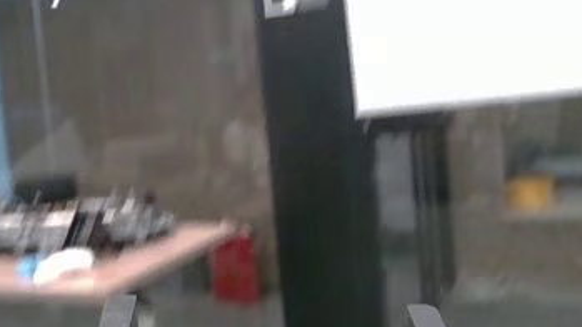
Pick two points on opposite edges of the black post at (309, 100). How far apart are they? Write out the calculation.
True size ≈ 24.4 cm
Edge pixels: (265, 105), (352, 97)
Apparent size = sqrt((352 - 265)^2 + (105 - 97)^2) = 87 px
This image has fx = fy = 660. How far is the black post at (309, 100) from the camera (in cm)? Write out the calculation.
Distance from the camera = focal length * true size / apparent size = 660 * 24.4 / 87 = 185.1 cm
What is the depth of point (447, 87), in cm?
166.2
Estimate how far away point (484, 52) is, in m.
1.620
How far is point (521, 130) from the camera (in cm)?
164.2
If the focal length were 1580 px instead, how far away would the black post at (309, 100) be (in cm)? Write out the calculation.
Distance from the camera = focal length * true size / apparent size = 1580 * 24.4 / 87 = 443.1 cm
